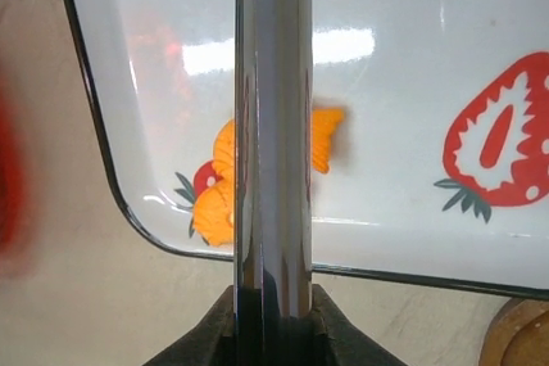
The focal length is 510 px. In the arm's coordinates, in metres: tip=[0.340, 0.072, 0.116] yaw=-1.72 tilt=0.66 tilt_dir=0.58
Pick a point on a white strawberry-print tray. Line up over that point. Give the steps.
White strawberry-print tray: pixel (498, 59)
Spot straight below the gripper: (375, 195)
Error right in the picture ≈ 0.043 m
Error up in the picture ≈ 0.061 m
Picture right, in the arm's axes = (cos(yaw), sin(yaw)) = (cos(-1.72), sin(-1.72)) = (-0.149, -0.989)
Picture up, in the arm's axes = (-sin(yaw), cos(yaw)) = (0.989, -0.149)
Move = error right × picture right + error up × picture up = 0.043 × (-0.149, -0.989) + 0.061 × (0.989, -0.149) = (0.054, -0.052) m
Goal = tip + move = (0.340, 0.072) + (0.054, -0.052) = (0.394, 0.020) m
Length of the move = √(0.054² + (-0.052)²) = 0.075 m
Lined up to begin with (within 0.02 m)? 0.075 ≥ 0.02, so no
